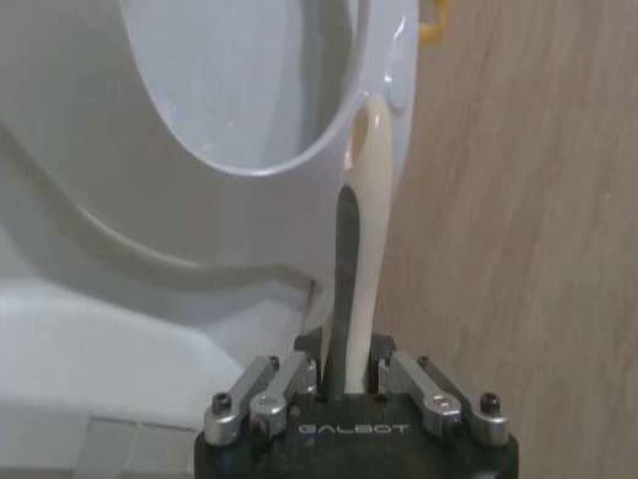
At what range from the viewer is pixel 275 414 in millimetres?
122

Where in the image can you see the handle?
(364, 219)

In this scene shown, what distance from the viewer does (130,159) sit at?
0.896 feet

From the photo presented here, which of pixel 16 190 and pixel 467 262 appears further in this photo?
pixel 467 262

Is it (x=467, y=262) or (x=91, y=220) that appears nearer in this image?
(x=91, y=220)

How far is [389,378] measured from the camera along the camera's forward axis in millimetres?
159

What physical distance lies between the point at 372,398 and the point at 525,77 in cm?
67.8

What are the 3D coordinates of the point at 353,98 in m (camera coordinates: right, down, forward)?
(0.031, -0.094, 0.353)

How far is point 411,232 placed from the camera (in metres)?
0.759

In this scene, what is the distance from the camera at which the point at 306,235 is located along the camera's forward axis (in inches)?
14.54

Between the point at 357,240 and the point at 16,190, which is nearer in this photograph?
the point at 357,240

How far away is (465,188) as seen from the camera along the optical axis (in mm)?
700

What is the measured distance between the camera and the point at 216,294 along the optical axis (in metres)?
0.361

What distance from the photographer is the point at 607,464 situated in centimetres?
48.5

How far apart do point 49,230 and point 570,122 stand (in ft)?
2.199

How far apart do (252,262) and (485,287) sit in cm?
43.1

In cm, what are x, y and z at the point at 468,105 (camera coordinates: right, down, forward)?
(27.9, -18.7, 73.7)

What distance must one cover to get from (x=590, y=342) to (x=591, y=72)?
1.021 feet
